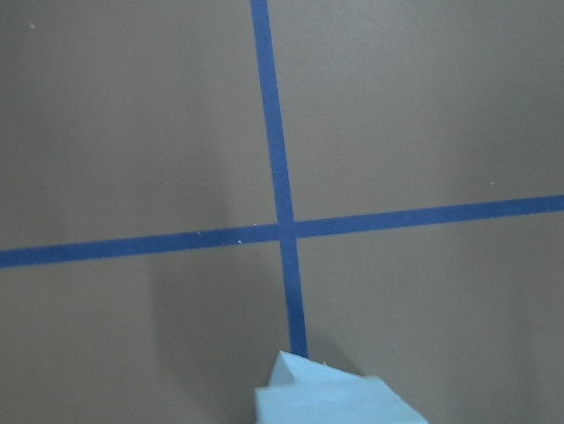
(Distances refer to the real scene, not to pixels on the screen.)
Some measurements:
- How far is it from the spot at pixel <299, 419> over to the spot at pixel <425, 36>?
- about 0.243m
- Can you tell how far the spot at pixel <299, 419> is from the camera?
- about 0.183m
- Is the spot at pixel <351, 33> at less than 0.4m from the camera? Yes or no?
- yes
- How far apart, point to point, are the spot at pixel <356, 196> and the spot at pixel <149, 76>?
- about 0.142m
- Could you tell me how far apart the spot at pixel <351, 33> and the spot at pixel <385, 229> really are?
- about 0.123m
